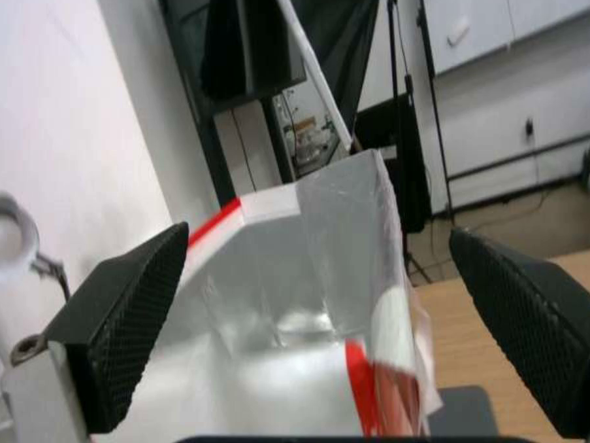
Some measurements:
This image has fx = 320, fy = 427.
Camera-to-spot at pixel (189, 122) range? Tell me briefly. It's roughly 0.89 metres from the lens.
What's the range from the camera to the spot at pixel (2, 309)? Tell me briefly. Maybe 1.05 metres.
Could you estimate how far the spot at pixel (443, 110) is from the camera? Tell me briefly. It's 2.45 metres away.
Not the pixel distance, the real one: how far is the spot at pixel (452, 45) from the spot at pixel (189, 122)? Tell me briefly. About 1.83 metres, straight-line.
